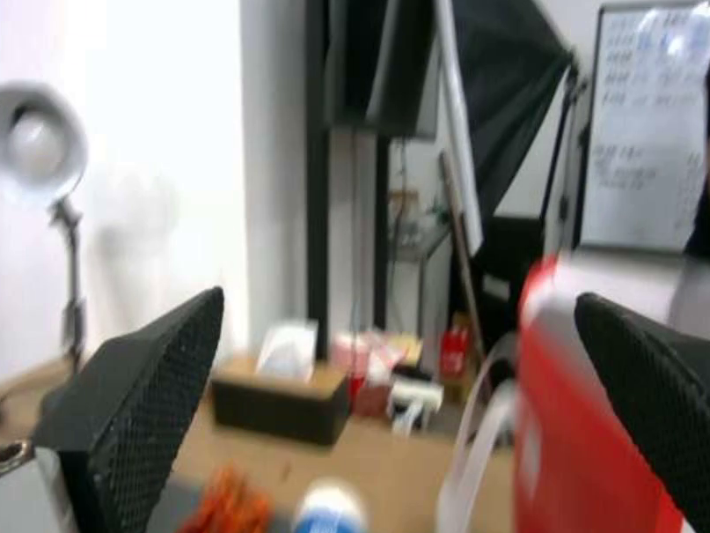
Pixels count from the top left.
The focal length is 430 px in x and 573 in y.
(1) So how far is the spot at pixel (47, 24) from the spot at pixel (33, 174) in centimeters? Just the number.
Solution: 47.6
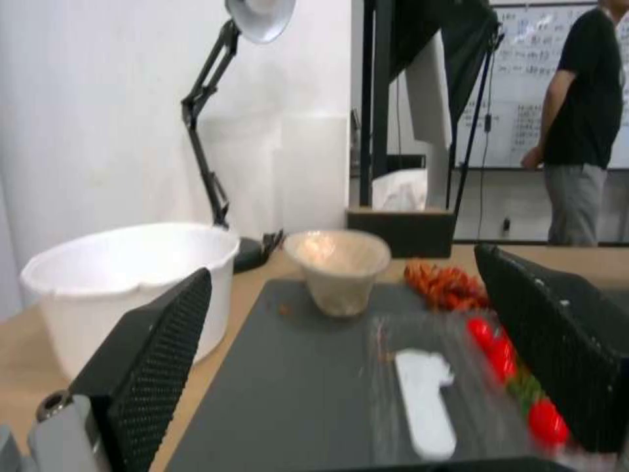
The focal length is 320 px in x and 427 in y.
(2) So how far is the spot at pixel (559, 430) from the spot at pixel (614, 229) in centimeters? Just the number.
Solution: 361.5
